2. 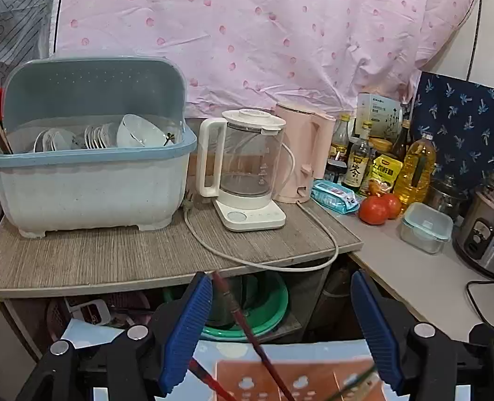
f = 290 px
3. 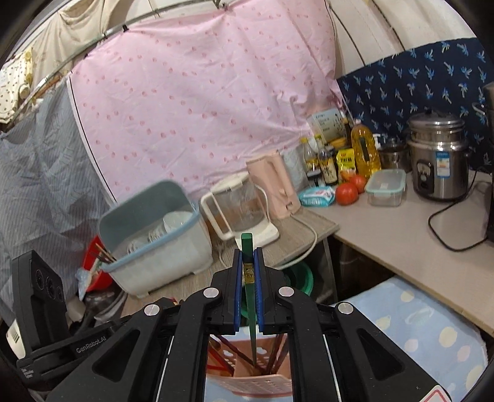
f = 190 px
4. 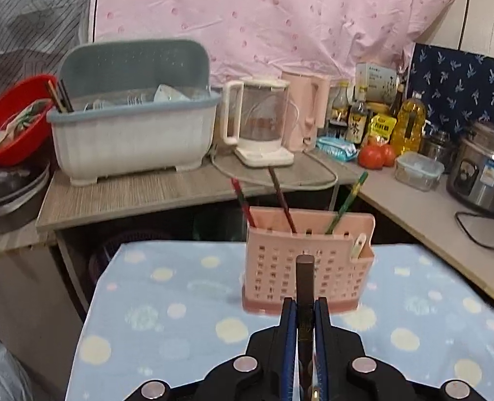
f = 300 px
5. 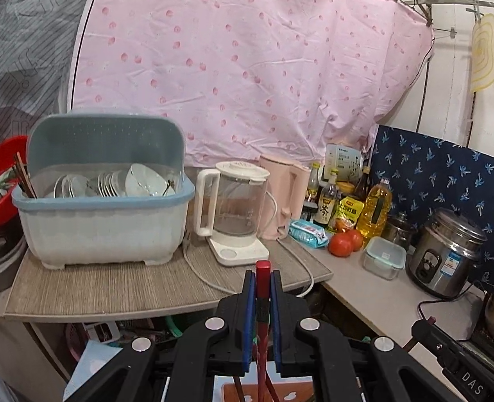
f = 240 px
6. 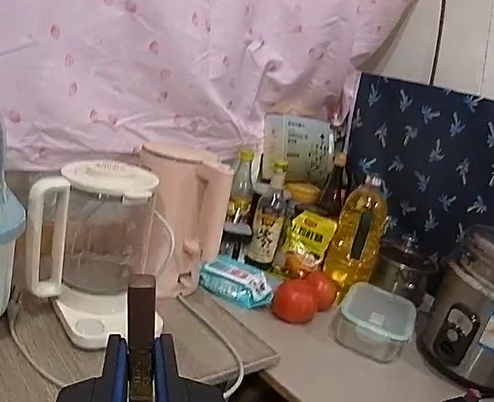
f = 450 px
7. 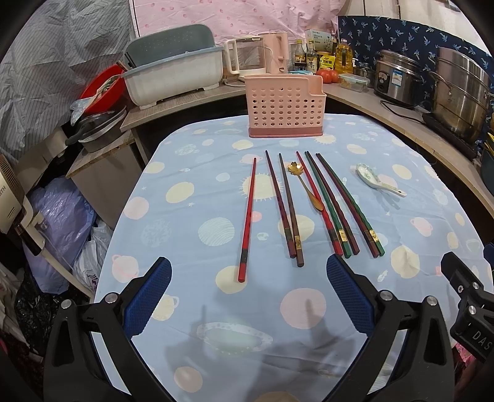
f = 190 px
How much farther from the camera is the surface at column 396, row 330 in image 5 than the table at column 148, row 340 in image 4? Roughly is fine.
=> 7 centimeters.
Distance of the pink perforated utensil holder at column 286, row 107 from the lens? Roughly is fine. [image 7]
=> 38 centimeters.
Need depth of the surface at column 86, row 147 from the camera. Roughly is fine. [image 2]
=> 51 centimeters.
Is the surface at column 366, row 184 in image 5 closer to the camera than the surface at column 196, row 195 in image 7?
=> No.
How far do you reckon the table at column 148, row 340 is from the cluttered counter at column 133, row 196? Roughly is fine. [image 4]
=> 32 centimeters.
